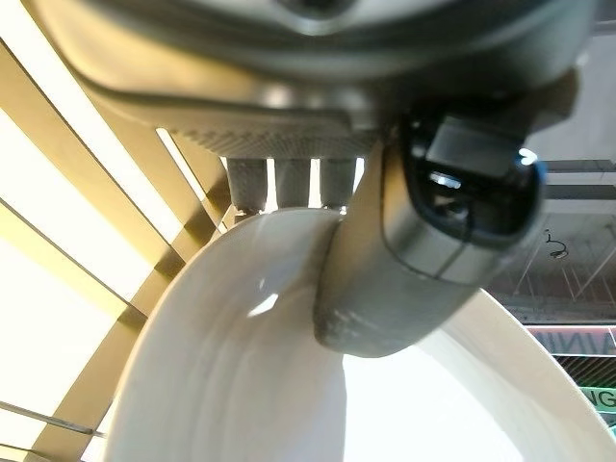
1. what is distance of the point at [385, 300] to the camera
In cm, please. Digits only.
6.9
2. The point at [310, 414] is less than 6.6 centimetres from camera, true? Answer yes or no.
no
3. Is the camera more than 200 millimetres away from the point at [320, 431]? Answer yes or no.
no
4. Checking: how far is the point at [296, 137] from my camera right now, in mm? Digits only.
66
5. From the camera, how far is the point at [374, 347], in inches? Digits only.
3.5
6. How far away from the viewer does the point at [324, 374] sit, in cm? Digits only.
11.3
